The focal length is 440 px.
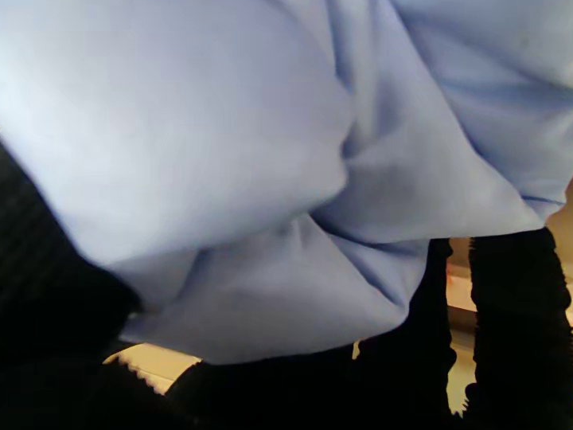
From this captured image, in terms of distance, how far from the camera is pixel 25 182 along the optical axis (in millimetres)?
52

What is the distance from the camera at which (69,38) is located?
0.05 m

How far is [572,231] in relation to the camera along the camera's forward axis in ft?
0.40

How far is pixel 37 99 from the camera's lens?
5.0 centimetres

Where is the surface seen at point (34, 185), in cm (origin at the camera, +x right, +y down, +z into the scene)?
(-3.1, -0.4, 5.2)

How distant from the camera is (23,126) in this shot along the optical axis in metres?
0.05

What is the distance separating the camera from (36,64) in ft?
0.16

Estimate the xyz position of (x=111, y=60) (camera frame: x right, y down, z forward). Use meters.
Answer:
(-0.021, -0.018, 0.050)

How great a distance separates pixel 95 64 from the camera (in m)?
0.05

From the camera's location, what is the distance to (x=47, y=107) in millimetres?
50

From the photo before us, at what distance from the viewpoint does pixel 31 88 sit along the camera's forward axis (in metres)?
0.05
